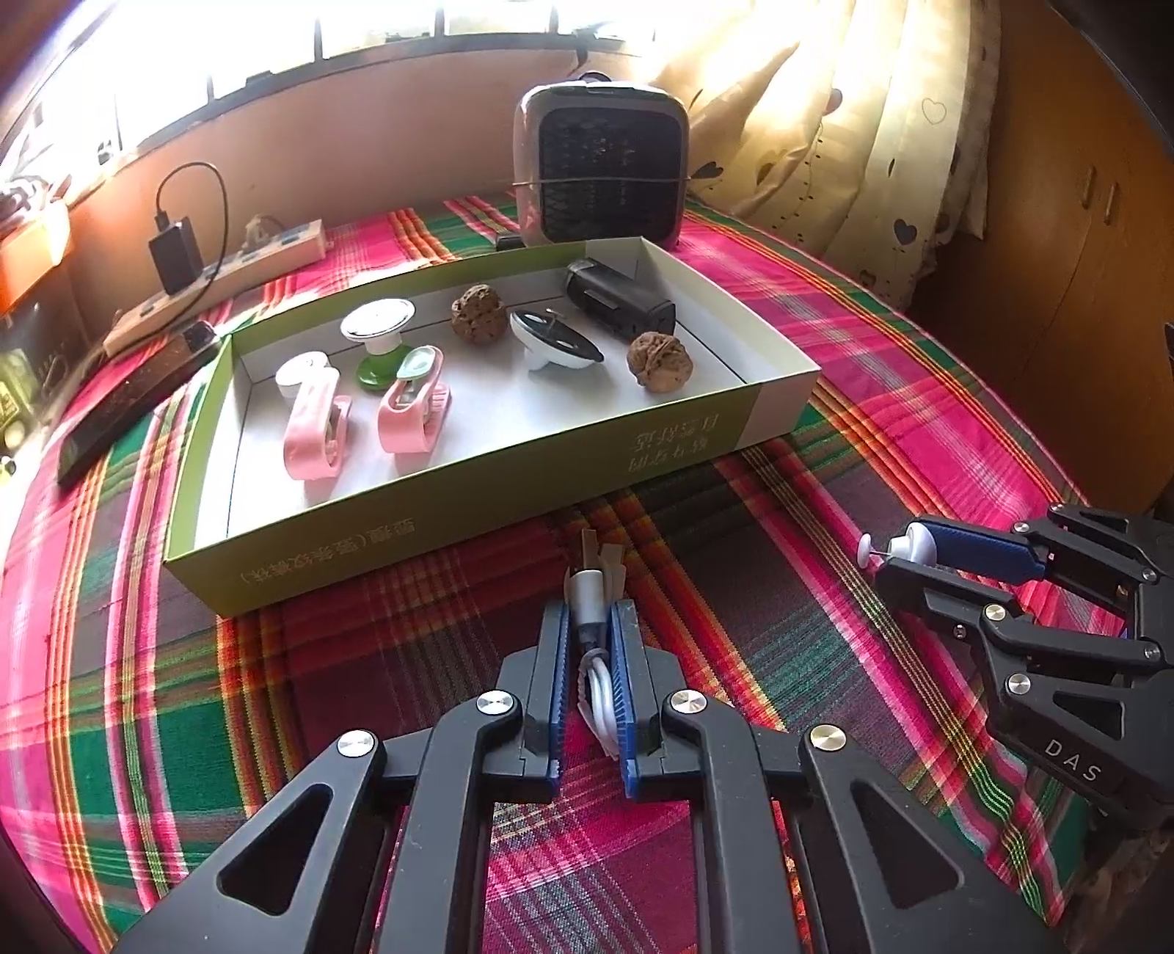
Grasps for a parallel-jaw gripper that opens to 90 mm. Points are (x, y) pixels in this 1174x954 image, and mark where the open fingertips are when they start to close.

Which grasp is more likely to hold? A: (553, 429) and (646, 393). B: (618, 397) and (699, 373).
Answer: B

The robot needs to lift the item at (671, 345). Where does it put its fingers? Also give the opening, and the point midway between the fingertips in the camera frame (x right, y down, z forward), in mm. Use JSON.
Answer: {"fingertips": [[618, 357], [699, 406]], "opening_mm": 46, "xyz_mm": [31, -52, 192]}

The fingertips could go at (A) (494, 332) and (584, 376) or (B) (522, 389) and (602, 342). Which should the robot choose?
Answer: B

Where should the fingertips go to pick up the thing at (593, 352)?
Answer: [[512, 376], [602, 346]]

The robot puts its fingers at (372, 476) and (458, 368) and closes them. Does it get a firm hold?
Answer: Yes

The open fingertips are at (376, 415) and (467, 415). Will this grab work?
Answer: Yes

